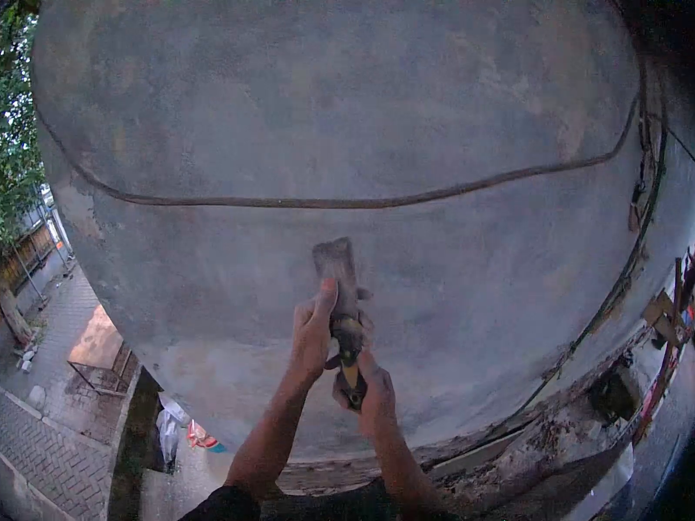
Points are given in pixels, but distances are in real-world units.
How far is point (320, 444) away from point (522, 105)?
1.11 meters

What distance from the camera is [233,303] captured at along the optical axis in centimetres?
34.0

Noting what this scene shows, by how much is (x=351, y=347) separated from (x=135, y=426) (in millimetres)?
2664

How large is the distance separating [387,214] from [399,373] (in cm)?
34.7

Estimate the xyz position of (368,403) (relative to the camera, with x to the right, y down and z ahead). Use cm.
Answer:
(2.7, 15.9, 26.7)

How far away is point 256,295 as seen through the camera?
33.6 cm

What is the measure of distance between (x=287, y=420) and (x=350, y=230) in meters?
0.24

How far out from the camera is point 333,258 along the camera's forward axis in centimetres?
29.0

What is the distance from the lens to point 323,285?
0.29m

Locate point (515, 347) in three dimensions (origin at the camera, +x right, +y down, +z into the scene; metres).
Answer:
(0.450, 0.223, 0.578)

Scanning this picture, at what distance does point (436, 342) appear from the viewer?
47.1 cm

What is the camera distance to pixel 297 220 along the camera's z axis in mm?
287

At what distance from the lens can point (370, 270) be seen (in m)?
0.35

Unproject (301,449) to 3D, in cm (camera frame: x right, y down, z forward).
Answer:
(-16.2, 75.0, 84.9)

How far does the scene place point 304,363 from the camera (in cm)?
27.4

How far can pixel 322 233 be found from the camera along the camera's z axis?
0.985 feet

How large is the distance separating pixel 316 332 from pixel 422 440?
1.01 metres

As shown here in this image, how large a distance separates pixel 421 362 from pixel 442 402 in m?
0.34
